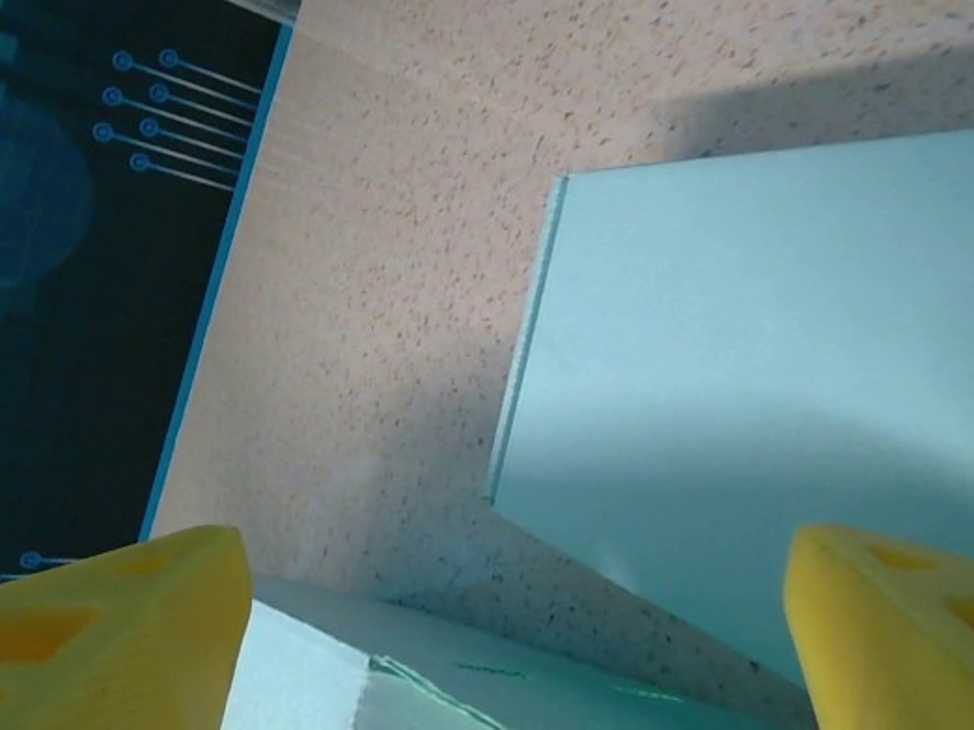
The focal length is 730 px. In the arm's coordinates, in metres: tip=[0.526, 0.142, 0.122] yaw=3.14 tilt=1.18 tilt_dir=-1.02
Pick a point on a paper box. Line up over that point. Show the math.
Paper box: pixel (818, 376)
Going straight down, the gripper lands at: (918, 585)
Offset right in the picture ≈ 0.010 m (measured in the arm's xy plane; from this camera angle, the point appears left of the landing spot)
Offset up in the picture ≈ 0.035 m
Picture right, in the arm's axes = (cos(yaw), sin(yaw)) = (cos(3.14), sin(3.14)) = (-1.000, 0.002)
Picture up, in the arm's axes = (-sin(yaw), cos(yaw)) = (-0.002, -1.000)
Move = offset right × picture right + offset up × picture up = 0.010 × (-1.000, 0.002) + 0.035 × (-0.002, -1.000) = (-0.010, -0.035) m
Target = tip + move = (0.526, 0.142) + (-0.010, -0.035) = (0.516, 0.107) m
Distance to move = √((-0.010)² + (-0.035)²) = 0.036 m
Lined up to begin with (within 0.02 m)? 0.036 ≥ 0.02, so no
